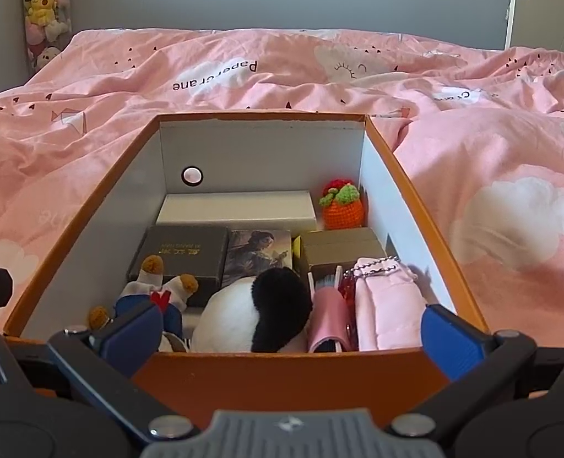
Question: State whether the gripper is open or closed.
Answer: The gripper is open.

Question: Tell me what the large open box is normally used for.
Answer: Storing or carrying items

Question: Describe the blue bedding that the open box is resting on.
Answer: The bedding is actually pink, not blue, with printed white shapes and lettering.

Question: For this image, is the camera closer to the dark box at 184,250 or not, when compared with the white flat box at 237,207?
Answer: Yes

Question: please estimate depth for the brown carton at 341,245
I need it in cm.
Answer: I'd estimate 30.7 cm.

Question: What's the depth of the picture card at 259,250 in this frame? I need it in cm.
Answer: The depth is 35.9 cm.

